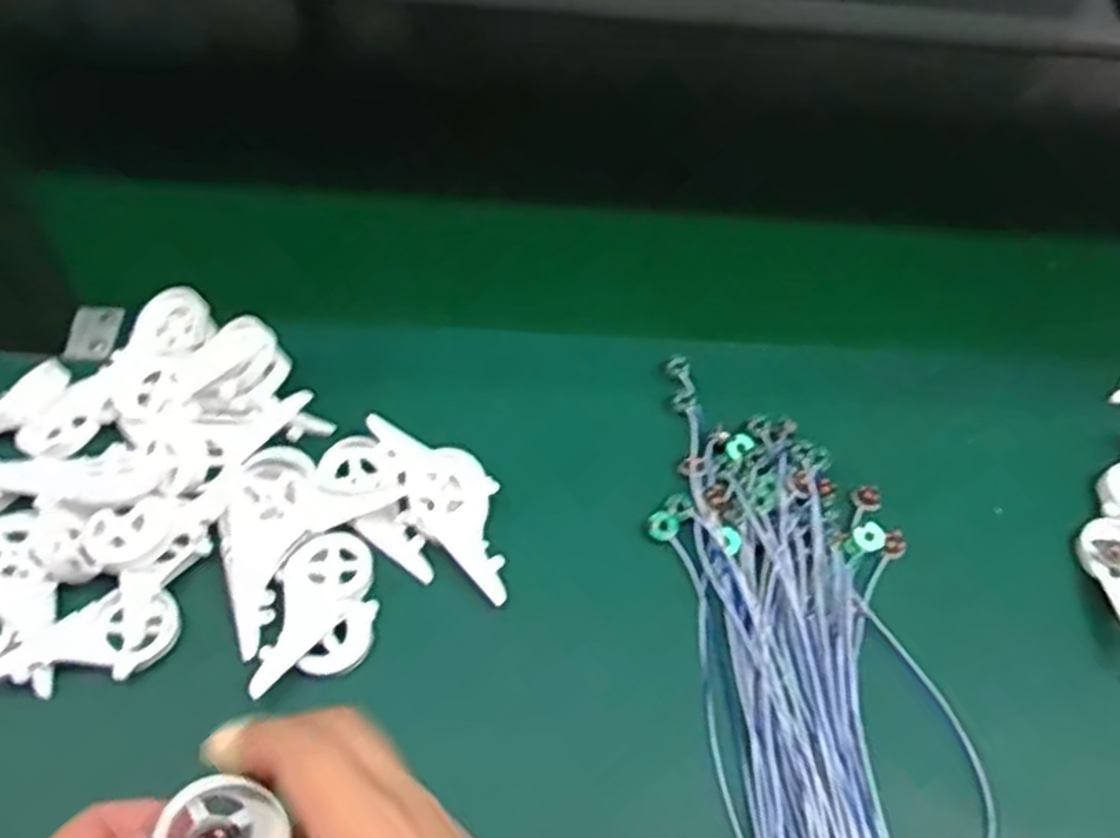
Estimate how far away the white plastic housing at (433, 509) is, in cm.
54.3
